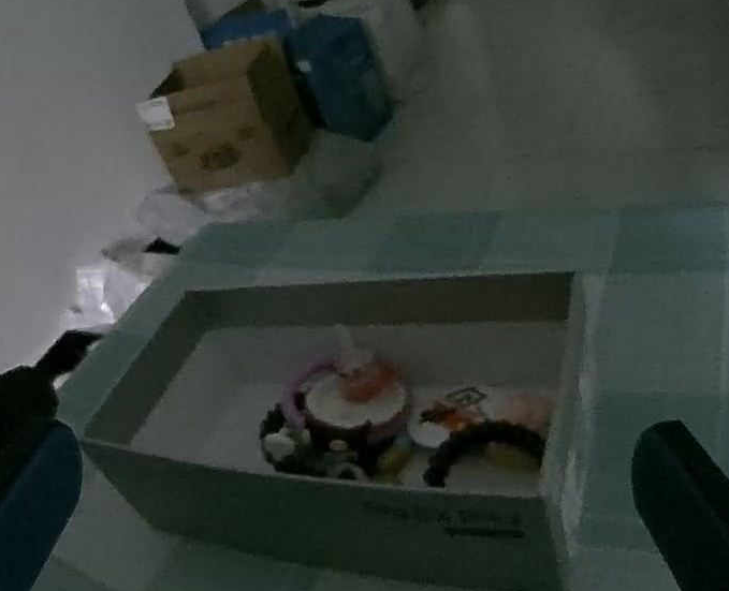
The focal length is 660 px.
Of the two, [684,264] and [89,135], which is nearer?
[684,264]

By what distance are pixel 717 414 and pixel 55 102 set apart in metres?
1.15

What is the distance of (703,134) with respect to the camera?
1.09 meters

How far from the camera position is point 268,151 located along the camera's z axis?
117.2cm

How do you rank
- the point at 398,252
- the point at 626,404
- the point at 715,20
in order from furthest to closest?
1. the point at 715,20
2. the point at 398,252
3. the point at 626,404

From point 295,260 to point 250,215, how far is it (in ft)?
2.51

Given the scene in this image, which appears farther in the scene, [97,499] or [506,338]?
[97,499]

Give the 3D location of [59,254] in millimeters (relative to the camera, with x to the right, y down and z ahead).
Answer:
(-549, -65, 1105)

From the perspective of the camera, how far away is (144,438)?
0.27 metres

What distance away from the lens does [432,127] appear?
1.45 meters

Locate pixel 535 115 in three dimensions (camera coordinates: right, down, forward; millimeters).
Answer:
(367, -381, 1350)

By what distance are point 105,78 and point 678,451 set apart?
1259 mm

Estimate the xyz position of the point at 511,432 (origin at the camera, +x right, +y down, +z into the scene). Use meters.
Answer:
(0.050, 0.048, 0.221)

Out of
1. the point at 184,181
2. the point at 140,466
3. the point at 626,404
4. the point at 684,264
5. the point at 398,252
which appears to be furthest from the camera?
the point at 184,181

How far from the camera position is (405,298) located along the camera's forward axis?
25.6cm

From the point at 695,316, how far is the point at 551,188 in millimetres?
898

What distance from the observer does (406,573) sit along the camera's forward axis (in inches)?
8.22

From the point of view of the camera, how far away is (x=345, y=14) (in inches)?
56.35

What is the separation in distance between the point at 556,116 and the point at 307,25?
566mm

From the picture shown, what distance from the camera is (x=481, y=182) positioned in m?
1.21

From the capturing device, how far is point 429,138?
1400 mm

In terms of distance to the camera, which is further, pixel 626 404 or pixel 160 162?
pixel 160 162

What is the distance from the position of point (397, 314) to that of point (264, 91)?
38.37 inches
